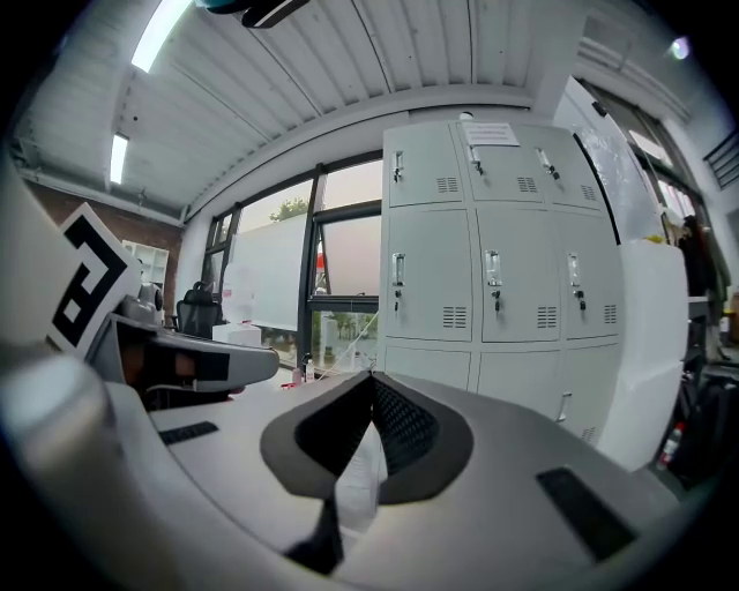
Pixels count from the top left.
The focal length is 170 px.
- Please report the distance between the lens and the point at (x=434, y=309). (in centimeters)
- Roughly 51.0 cm
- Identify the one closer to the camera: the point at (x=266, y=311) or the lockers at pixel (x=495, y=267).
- The lockers at pixel (x=495, y=267)
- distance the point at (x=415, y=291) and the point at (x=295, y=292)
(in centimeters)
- Roughly 141.3 cm
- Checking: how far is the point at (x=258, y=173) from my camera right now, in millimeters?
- Roughly 1743 mm
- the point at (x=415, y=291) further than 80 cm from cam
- No
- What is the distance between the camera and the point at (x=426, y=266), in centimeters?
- Roughly 53.1 cm
